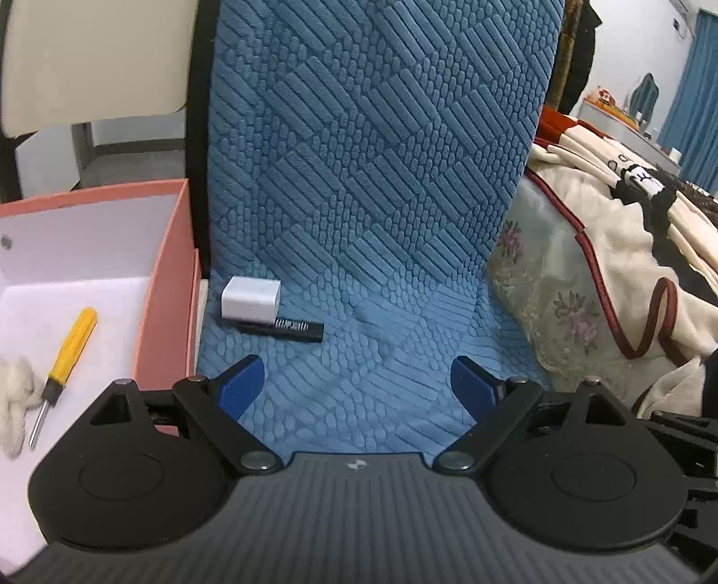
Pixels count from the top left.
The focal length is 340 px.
farther from viewpoint the white charger block vs point 101,158: Point 101,158.
pink box (x, y): 162,288
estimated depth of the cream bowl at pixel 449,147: No cream bowl visible.
